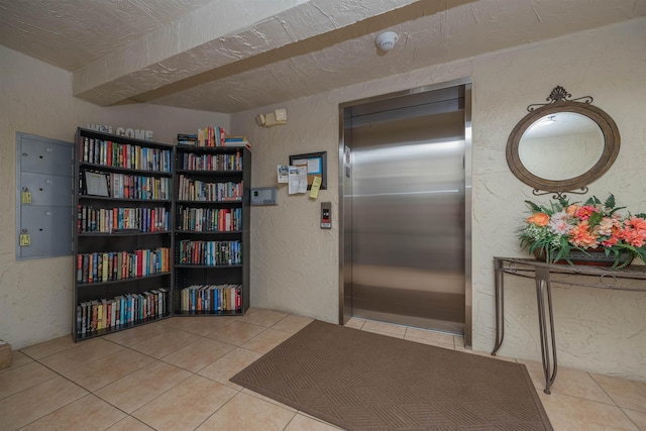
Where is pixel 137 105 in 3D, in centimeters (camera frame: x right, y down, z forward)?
(-202, -120, 266)

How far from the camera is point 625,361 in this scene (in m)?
1.60

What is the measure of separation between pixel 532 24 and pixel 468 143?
80cm

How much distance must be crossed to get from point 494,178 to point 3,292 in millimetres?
3914

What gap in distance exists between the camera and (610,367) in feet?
5.35

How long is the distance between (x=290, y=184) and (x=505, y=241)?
198 cm

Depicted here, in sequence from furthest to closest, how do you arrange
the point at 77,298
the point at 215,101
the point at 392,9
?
the point at 215,101 → the point at 77,298 → the point at 392,9

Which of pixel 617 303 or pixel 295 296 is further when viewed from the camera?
pixel 295 296

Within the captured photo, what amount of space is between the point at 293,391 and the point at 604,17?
3061 mm

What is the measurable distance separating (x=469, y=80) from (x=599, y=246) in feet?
4.74

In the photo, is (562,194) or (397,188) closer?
(562,194)

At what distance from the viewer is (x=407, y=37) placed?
1.73m

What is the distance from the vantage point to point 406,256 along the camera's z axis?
2.40 metres

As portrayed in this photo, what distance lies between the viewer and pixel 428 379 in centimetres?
160

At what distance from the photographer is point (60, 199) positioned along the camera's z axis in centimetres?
213

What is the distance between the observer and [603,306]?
1.65 meters

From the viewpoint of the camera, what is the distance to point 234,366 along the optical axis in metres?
1.74

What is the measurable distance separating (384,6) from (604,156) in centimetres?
173

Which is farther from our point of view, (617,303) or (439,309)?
(439,309)

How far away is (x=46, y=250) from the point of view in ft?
6.84

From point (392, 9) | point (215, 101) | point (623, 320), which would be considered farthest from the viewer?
point (215, 101)

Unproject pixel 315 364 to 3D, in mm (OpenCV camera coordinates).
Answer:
(-55, 1081, 1762)

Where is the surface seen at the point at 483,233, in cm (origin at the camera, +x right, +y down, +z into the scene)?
(128, 14, 193)
